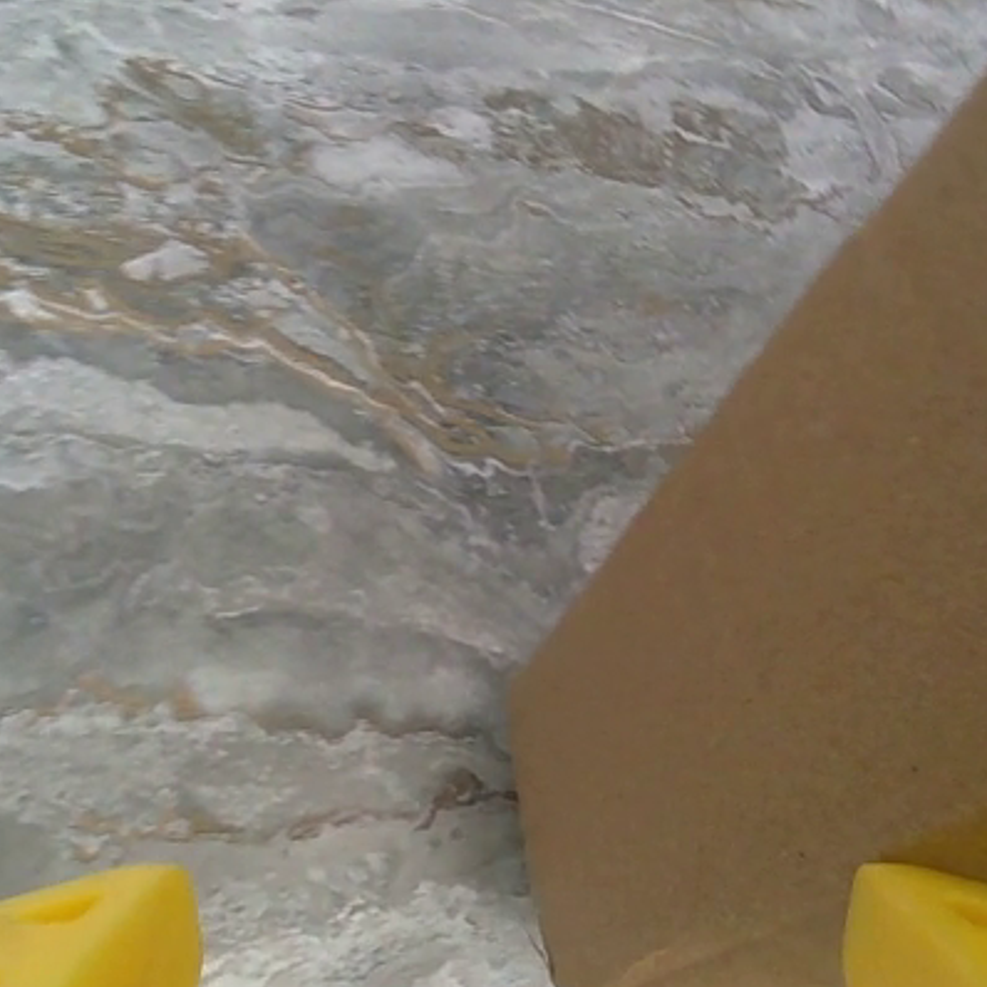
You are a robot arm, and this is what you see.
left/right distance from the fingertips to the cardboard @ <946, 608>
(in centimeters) Roughly 3.7 cm right.
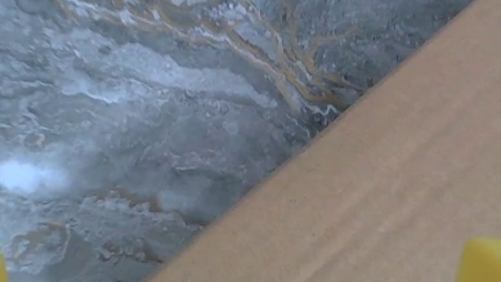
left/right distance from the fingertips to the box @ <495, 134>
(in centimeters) Roughly 8.5 cm right.
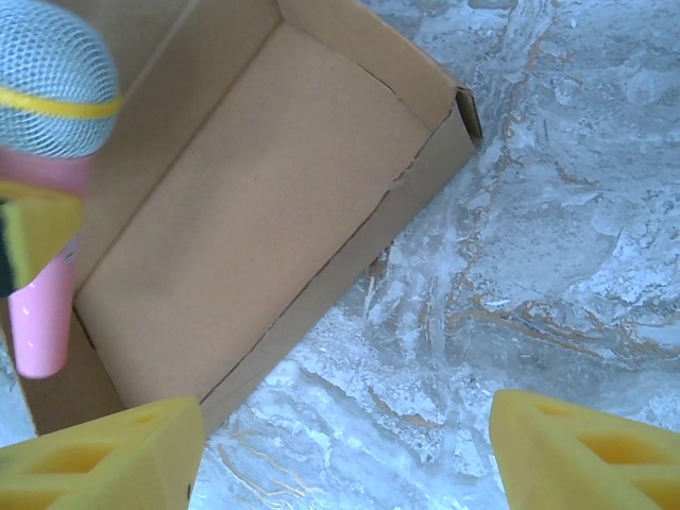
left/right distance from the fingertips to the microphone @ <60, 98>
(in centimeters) Roughly 11.0 cm left.
